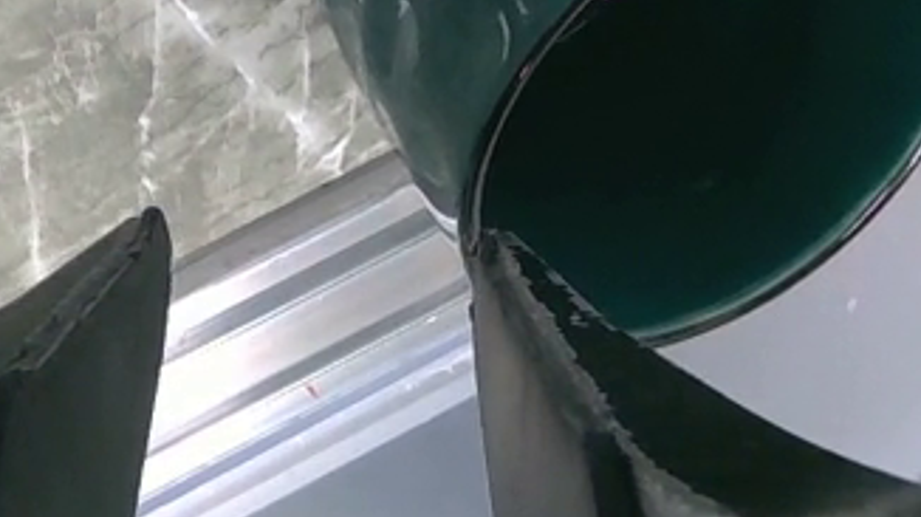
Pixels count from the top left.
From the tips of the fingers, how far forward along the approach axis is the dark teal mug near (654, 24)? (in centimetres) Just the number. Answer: 6.7
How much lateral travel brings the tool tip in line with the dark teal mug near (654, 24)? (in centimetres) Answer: 6.0 right
